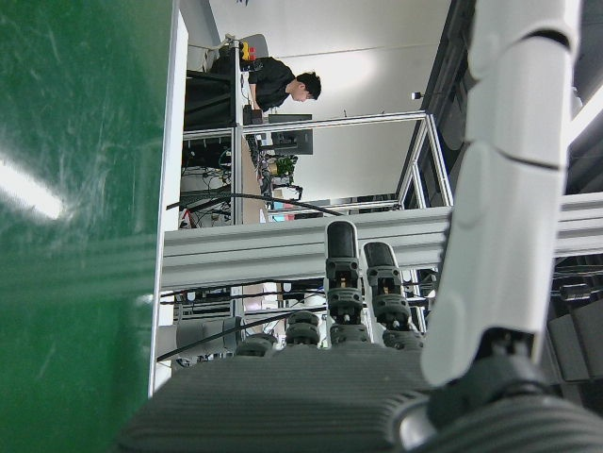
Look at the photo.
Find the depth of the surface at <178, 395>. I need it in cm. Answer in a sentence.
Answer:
The surface at <178, 395> lies at roughly 8.2 centimeters from the camera.
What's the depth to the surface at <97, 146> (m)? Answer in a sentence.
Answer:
The camera is separated from the surface at <97, 146> by 0.231 meters.
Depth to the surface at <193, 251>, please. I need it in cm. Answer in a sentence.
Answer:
Seen from the camera, the surface at <193, 251> lies at a depth of 47.4 centimeters.
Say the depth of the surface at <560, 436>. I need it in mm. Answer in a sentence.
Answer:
From the viewpoint of this photo, the surface at <560, 436> is 57 millimeters away.
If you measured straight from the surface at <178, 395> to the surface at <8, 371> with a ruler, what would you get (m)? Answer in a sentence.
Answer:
The segment joining the surface at <178, 395> and the surface at <8, 371> has a length of 0.110 meters.
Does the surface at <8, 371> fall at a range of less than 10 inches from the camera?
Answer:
Yes
